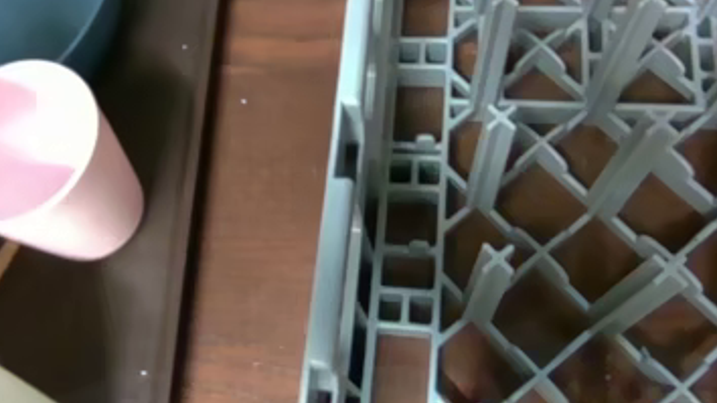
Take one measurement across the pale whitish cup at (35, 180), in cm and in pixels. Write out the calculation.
Physical span ~ 7.4 cm
Endpoints: (16, 239), (71, 72)
Span in pixels = sqrt((71 - 16)**2 + (239 - 72)**2) = 176 px
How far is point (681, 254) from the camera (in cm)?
28.5
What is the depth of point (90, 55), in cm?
34.7
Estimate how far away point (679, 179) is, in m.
0.297
